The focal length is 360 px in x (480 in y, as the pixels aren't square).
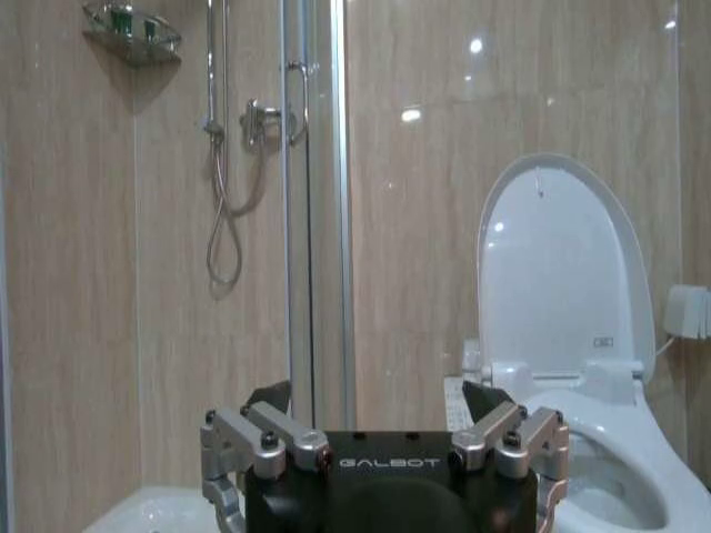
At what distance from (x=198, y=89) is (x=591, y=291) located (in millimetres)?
1421

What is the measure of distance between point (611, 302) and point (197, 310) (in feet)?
4.421

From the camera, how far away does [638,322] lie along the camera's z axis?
0.878 meters

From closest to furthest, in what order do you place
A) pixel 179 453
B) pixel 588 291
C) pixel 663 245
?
pixel 588 291 < pixel 663 245 < pixel 179 453

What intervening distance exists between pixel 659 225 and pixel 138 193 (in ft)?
6.089

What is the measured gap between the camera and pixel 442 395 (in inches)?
49.08

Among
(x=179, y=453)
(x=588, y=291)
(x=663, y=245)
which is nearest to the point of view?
(x=588, y=291)

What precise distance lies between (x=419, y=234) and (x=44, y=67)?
123.1 cm

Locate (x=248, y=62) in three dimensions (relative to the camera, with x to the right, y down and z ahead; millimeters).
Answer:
(-423, -592, 1370)

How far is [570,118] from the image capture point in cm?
120.6

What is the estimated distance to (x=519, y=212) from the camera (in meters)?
0.993

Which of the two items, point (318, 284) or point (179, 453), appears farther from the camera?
point (179, 453)

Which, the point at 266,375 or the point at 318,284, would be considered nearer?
the point at 318,284

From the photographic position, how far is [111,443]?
128.4 cm

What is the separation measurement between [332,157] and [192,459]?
1.006m

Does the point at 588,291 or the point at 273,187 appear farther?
the point at 273,187

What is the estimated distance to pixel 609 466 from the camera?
0.812m

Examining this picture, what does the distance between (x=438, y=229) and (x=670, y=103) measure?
78.8 cm

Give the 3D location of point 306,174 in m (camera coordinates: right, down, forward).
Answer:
(-0.138, -0.185, 0.931)

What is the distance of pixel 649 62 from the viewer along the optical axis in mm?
1172

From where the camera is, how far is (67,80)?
115.8 cm

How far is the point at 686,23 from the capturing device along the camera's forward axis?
3.704 feet

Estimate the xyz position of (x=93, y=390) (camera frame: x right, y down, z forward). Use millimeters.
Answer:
(-904, 305, 1220)
